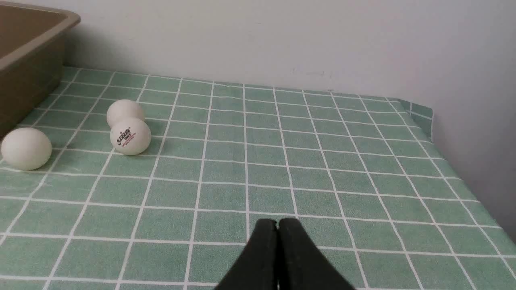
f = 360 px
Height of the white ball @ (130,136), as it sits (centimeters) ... 3.5
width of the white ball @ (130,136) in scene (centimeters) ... 3.9
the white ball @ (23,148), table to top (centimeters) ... 3.5
